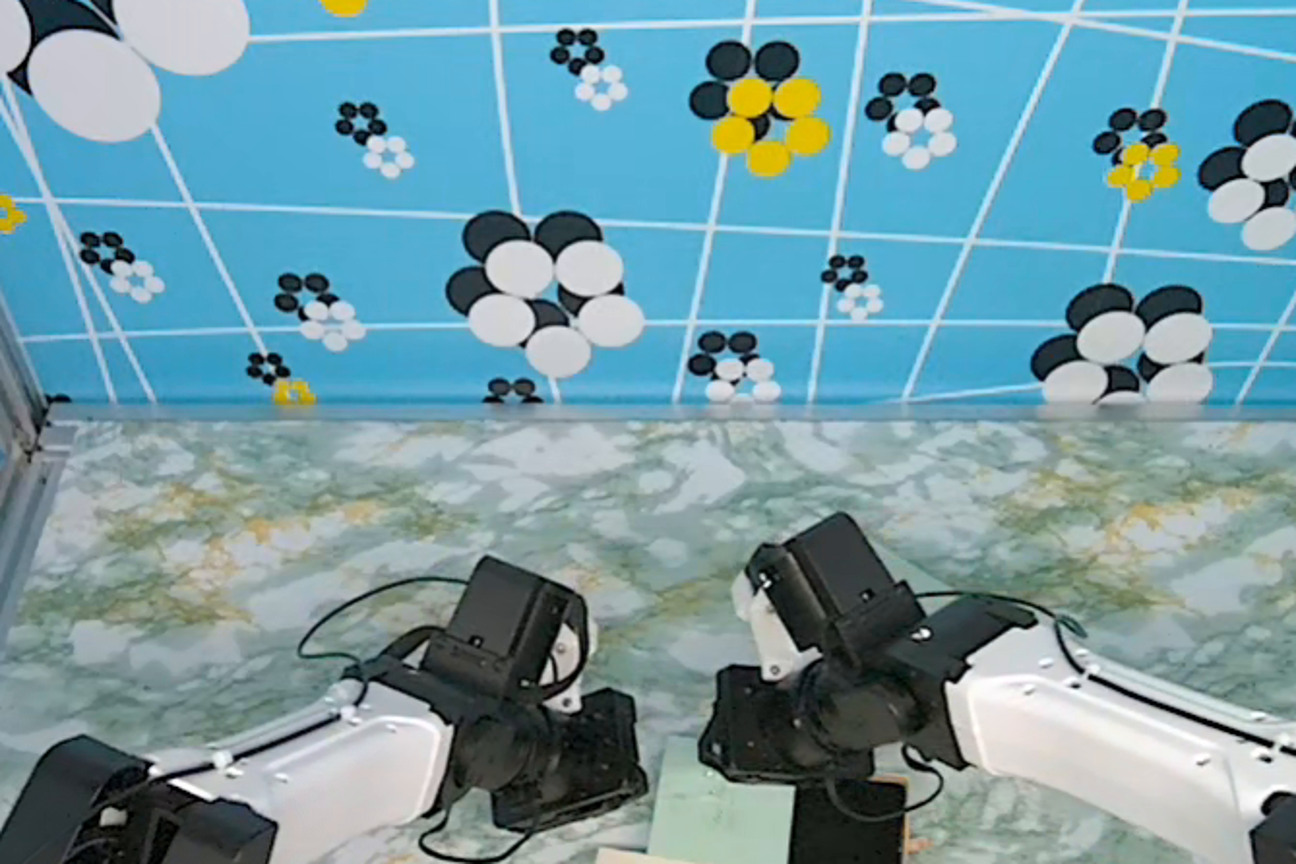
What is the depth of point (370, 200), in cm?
109.7
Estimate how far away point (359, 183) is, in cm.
109.0
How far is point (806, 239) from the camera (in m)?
1.134
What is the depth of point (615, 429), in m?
1.216
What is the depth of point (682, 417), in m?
1.251
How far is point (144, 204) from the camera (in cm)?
110.0
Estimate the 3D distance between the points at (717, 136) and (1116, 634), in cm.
48.3
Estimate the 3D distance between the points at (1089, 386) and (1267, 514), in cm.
18.3
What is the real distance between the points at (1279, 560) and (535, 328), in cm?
62.9
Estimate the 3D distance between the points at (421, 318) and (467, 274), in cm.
6.3
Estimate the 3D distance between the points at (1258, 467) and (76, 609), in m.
0.961
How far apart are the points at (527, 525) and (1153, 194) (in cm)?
55.6
